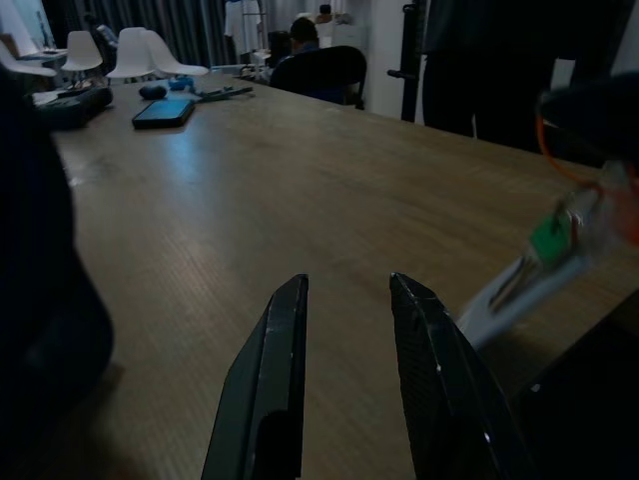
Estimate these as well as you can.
- Of the point at x=288, y=261 and the point at x=340, y=434, which lies nearer to the camera?
- Pretty sure it's the point at x=340, y=434.
- Tell me the distance between the point at x=153, y=354 and the point at x=261, y=352.
- approx 6.4 inches
- distance from camera to the point at x=261, y=352?
- Depth: 3.0 inches.
- How much farther into the scene does the point at x=153, y=354 lie than the point at x=109, y=420?
- The point at x=153, y=354 sits 1.4 inches further back.
- Estimate the real-world distance between the point at x=162, y=221 and the point at x=288, y=261.
- The distance is about 5.2 inches.
- Estimate how far from the lens the point at x=162, y=221 is.
- 13.9 inches or so.
- depth from camera for the point at x=548, y=346
- It's 8.7 inches away.
